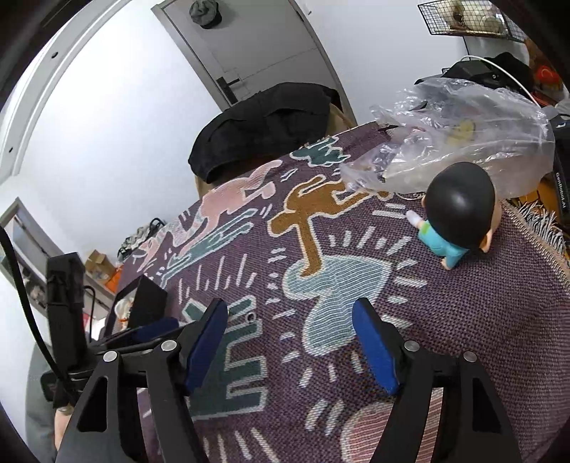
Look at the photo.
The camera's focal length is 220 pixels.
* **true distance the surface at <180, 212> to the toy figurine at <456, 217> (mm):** 2039
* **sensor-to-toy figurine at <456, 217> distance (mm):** 115
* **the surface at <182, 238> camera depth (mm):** 462
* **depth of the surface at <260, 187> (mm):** 434
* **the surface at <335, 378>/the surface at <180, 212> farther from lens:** surface at <180, 212>
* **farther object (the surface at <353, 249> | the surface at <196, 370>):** surface at <353, 249>
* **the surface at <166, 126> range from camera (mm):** 1322
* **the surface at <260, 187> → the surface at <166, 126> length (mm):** 1484
